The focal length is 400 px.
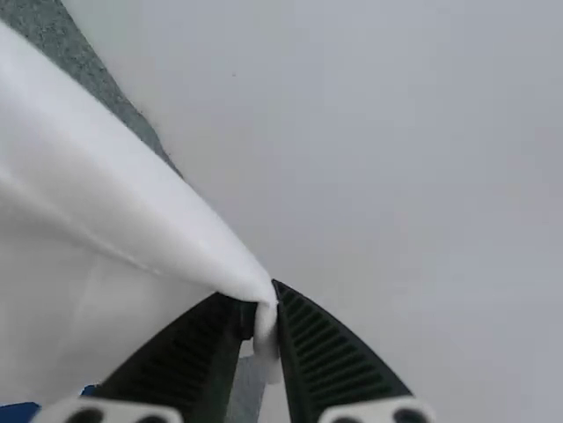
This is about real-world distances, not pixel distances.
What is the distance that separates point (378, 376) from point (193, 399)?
0.129ft

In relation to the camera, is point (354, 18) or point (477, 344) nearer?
point (354, 18)

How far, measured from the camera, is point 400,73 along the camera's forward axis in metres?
0.411

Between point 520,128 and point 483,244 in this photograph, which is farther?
point 483,244

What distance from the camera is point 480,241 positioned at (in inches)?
21.68

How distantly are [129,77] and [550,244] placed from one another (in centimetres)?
57.2

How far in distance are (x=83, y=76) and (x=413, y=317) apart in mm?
555

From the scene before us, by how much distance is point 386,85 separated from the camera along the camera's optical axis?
422mm

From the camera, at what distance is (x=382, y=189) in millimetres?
515

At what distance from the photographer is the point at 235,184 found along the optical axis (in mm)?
553

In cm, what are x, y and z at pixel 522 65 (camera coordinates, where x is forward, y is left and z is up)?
(38.5, -22.5, 14.2)

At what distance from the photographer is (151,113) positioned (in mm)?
491

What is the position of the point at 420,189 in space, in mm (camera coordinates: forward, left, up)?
(505, -166, 29)

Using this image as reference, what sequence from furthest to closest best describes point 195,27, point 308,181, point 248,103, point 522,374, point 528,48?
point 522,374, point 308,181, point 248,103, point 195,27, point 528,48

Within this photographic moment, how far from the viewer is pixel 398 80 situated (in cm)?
41.7

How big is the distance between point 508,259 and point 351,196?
0.246 m

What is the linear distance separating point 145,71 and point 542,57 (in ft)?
1.355

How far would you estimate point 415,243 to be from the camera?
57.3cm

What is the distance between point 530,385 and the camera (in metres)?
0.583

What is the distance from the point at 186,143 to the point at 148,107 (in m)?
0.063

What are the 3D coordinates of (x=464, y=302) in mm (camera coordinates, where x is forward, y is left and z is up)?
(612, -267, -139)

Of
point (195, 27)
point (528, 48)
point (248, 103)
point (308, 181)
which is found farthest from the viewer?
point (308, 181)

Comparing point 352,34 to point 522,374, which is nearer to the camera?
point 352,34
